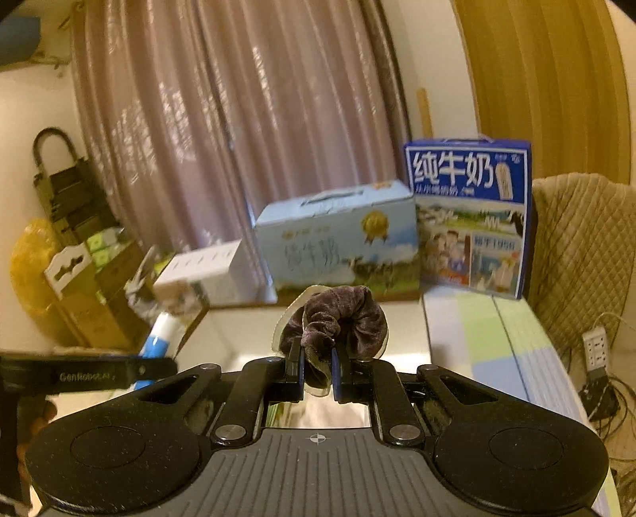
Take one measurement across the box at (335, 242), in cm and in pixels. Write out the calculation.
Actual size ≈ 27.2 cm
Endpoints: (262, 250), (417, 235)
Size in pixels = sqrt((417 - 262)^2 + (250 - 235)^2) = 156 px
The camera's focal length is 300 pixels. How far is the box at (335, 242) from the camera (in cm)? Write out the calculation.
Distance = focal length * actual size / size in pixels = 300 * 27.2 / 156 = 52.3 cm
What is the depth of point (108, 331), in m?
1.046
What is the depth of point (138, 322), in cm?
116.8
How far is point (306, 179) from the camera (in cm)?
143.0
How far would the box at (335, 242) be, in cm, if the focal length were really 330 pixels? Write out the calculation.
Distance = focal length * actual size / size in pixels = 330 * 27.2 / 156 = 57.5 cm
